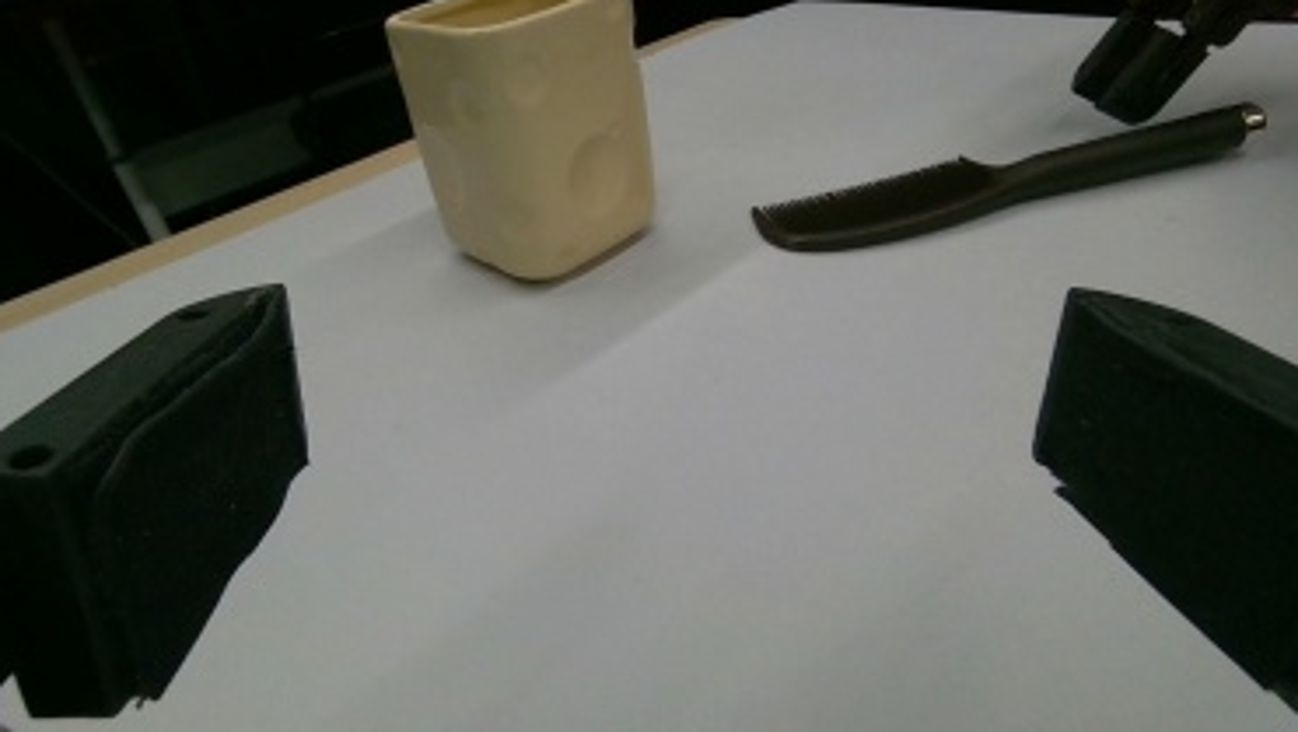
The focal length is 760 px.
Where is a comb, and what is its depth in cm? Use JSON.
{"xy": [998, 187], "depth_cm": 33.3}
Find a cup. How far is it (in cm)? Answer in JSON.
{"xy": [530, 120], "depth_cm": 28.8}
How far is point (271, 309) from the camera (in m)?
0.084
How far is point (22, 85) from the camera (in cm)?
144.5
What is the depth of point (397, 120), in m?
1.502
